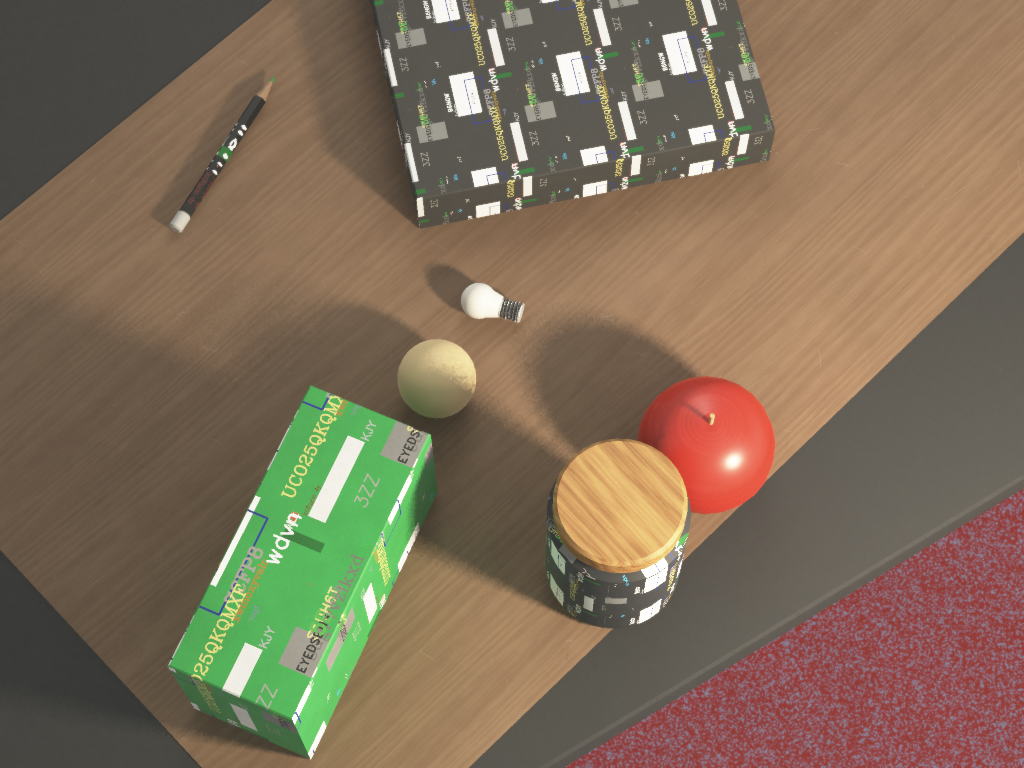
Give an estimate of the distance between the box at column 307, row 572 and the pencil at column 220, row 159. Roughly is fine. -> Roughly 29 cm.
Give an estimate of the distance between the ball at column 436, row 378 and the jar at column 616, row 533. Roughly is fine. -> Roughly 16 cm.
Give an estimate of the distance between pixel column 490, row 681 and pixel column 335, row 584. Roughly is fine. -> Roughly 12 cm.
Give an estimate of the distance between pixel column 226, row 27 and pixel column 470, row 197. Roughly is fine. -> Roughly 20 cm.
Give an estimate of the distance between pixel column 950, row 642 and pixel column 553, row 450. Roughly is fine. -> Roughly 99 cm.
